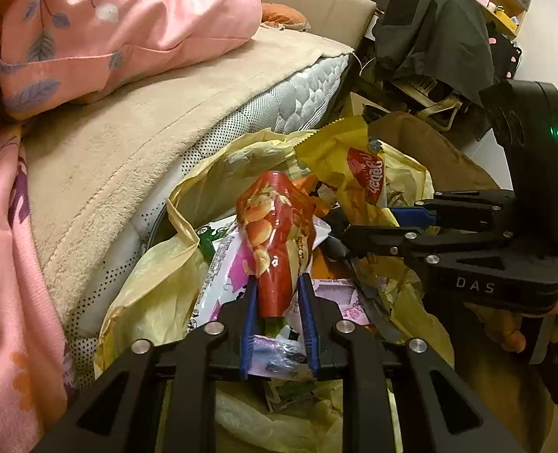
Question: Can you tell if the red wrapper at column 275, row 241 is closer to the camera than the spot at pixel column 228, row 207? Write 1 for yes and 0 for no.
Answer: 1

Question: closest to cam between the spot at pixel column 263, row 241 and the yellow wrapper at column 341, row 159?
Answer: The spot at pixel column 263, row 241 sits closer.

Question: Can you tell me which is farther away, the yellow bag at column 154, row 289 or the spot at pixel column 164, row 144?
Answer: The spot at pixel column 164, row 144 is the farther one.

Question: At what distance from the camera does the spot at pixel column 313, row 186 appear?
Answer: 0.168 m, roughly.

